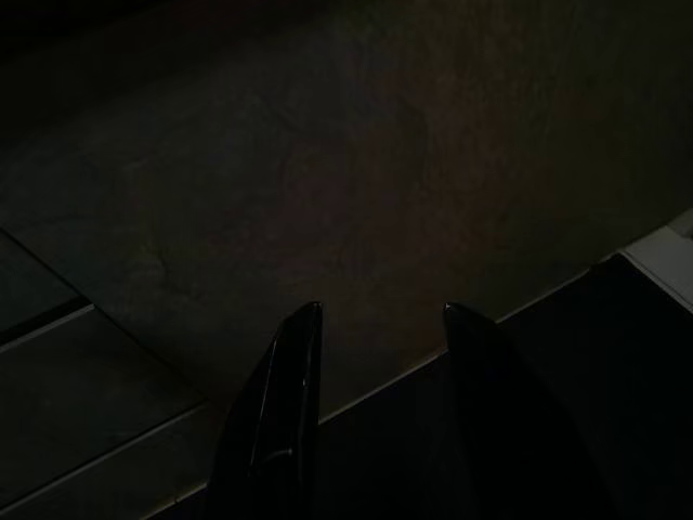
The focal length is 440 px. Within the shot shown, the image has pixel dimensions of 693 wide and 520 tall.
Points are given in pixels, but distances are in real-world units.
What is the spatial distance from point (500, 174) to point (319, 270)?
22.9 cm

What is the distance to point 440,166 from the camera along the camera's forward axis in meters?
0.44

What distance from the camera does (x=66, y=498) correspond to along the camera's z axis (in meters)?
0.56

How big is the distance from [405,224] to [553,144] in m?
0.20

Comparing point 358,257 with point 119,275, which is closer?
point 119,275

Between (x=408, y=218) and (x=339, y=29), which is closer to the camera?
(x=339, y=29)

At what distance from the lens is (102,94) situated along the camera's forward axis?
0.26 meters

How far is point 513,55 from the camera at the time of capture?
1.258 feet

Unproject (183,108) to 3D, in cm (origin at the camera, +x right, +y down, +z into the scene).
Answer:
(-10.6, -9.1, 28.6)

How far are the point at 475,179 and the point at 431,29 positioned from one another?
0.19 m

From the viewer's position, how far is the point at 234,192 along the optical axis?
347 millimetres

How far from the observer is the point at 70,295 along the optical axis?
346mm

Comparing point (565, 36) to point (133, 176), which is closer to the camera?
point (133, 176)

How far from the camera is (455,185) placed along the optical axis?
0.47 m

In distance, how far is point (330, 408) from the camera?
0.74 m

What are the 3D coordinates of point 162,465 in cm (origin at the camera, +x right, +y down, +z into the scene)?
(-25.7, 30.4, 60.8)

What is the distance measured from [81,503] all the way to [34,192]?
0.51m

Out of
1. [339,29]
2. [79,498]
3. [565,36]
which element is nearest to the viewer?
[339,29]

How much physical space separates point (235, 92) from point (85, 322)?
236 millimetres

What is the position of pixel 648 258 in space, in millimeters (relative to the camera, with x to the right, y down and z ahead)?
(612, 21, 887)

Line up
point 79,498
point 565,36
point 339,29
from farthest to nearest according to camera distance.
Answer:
point 79,498, point 565,36, point 339,29

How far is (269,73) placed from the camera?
29.6 centimetres

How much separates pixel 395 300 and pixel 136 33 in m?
0.42
